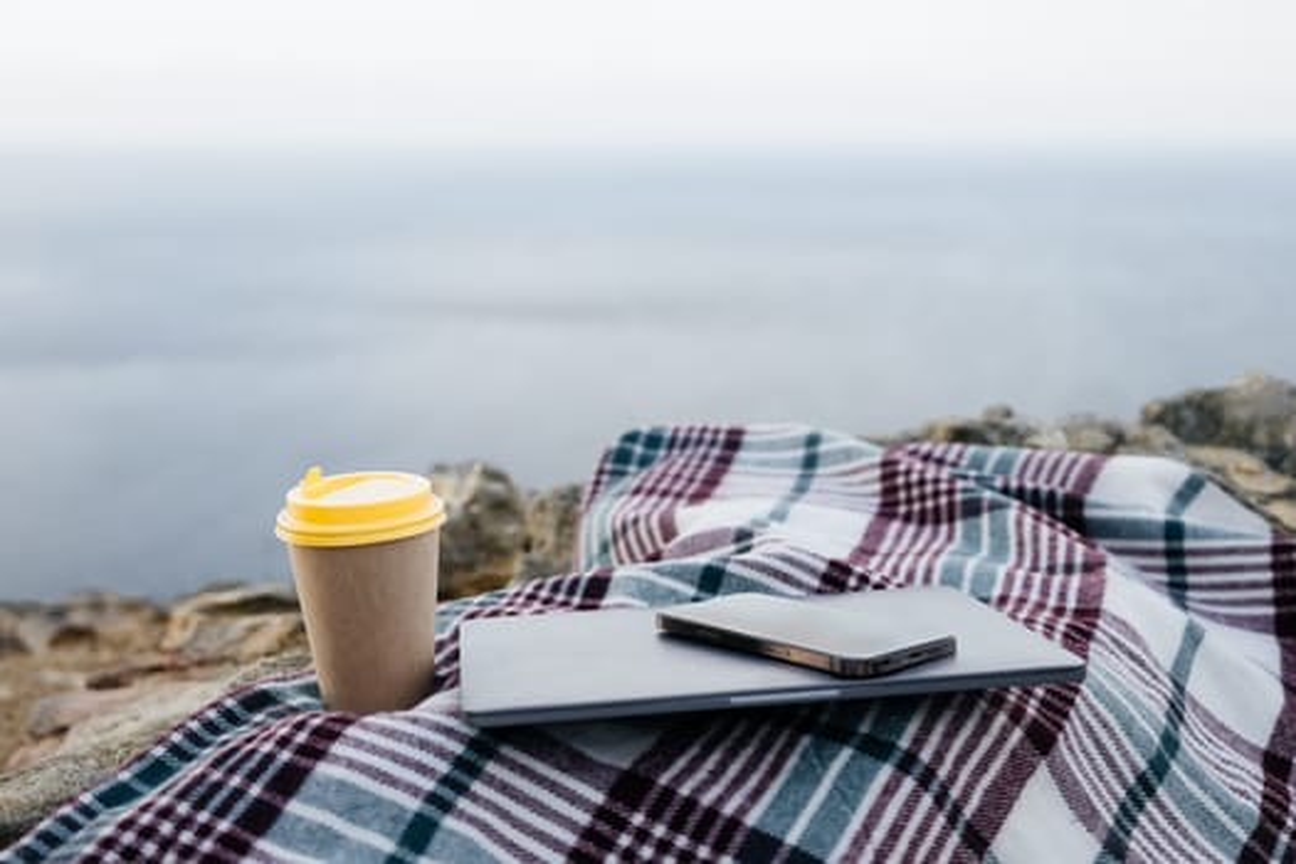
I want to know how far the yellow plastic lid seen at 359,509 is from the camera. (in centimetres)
101.2 cm

